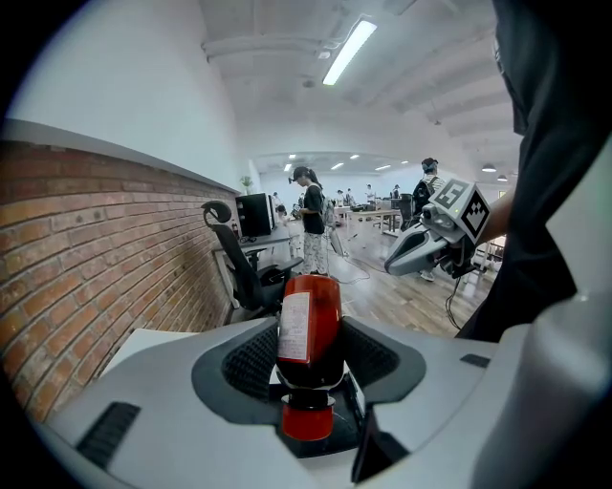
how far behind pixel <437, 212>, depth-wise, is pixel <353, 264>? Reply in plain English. The gap is 2.16 metres.
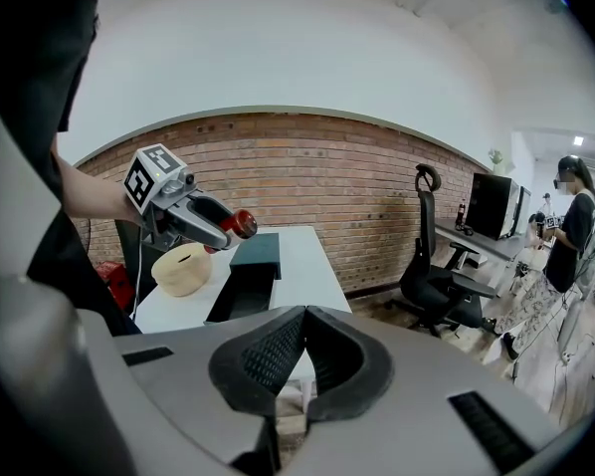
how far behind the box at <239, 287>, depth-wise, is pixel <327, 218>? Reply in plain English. The gap is 0.61 metres.
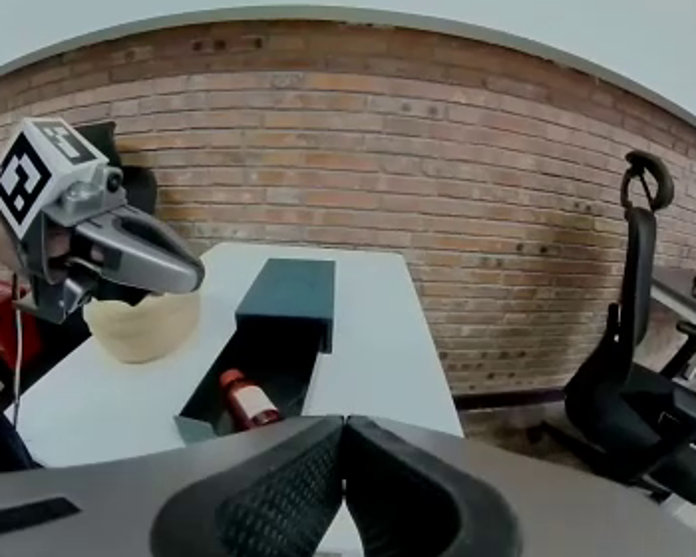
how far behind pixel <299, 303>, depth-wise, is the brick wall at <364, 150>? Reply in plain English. The gap is 0.40 metres.
